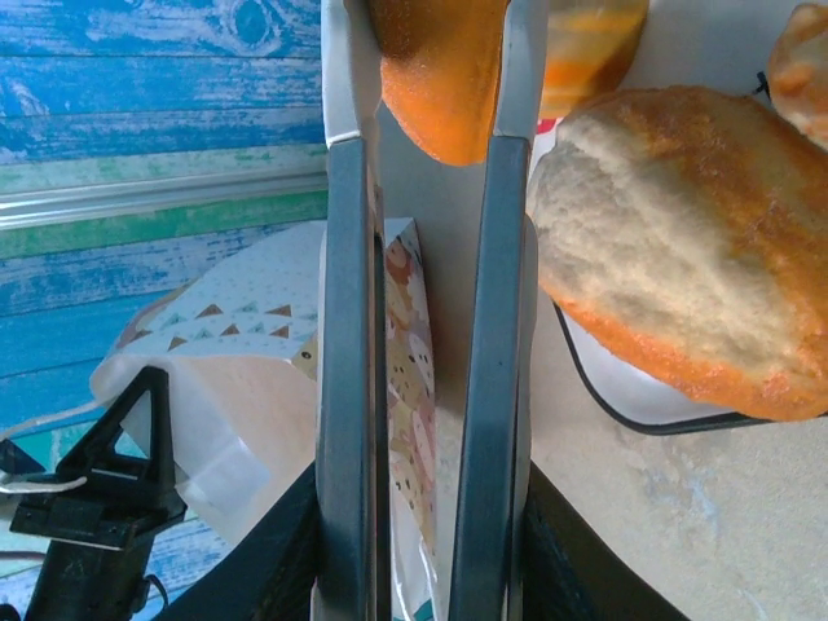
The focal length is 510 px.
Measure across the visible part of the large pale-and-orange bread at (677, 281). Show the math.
True size ~ 10.0 cm
Edge pixels: (677, 87), (677, 388)
Size in pixels = 388 - 87 = 301 px
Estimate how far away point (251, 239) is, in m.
0.795
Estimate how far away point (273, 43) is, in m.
0.539
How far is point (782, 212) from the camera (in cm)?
13.6
